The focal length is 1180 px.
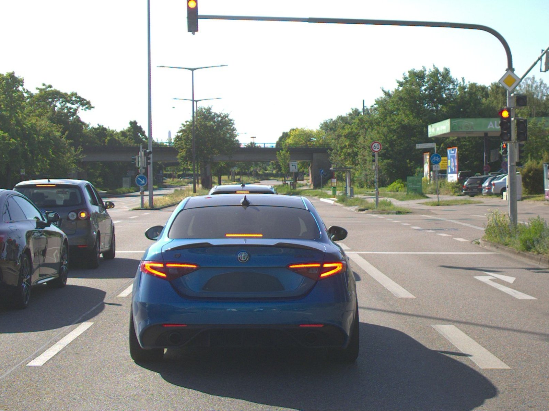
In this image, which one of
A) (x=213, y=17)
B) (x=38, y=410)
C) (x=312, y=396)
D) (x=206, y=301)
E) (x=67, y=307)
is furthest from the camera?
(x=213, y=17)

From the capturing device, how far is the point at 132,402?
8.23 meters

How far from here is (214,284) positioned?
9.05 meters

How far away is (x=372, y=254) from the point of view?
969 inches

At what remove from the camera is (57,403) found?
8.17m

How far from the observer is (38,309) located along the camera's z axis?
46.3 ft

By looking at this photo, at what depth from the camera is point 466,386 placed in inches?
353

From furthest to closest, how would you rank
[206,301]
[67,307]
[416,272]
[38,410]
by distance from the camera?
[416,272], [67,307], [206,301], [38,410]

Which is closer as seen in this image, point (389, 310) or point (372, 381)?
point (372, 381)

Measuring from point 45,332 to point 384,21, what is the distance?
61.6 ft

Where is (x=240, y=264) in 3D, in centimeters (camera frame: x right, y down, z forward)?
(-26, 45, 902)

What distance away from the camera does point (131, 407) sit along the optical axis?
319 inches

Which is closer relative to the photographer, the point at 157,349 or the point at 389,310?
the point at 157,349

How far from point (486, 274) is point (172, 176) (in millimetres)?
46323

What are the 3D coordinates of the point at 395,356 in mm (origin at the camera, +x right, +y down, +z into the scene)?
(1063, 1325, 10377)

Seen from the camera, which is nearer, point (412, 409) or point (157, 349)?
point (412, 409)

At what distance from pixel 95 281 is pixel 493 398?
34.4ft

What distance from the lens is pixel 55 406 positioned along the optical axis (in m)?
8.04

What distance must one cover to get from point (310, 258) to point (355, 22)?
67.7 ft

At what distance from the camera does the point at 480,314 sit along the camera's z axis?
45.3 ft

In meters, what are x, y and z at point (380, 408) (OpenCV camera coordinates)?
(0.72, 1.37, 7.99)

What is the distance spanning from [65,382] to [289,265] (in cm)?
192

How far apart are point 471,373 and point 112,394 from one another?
114 inches
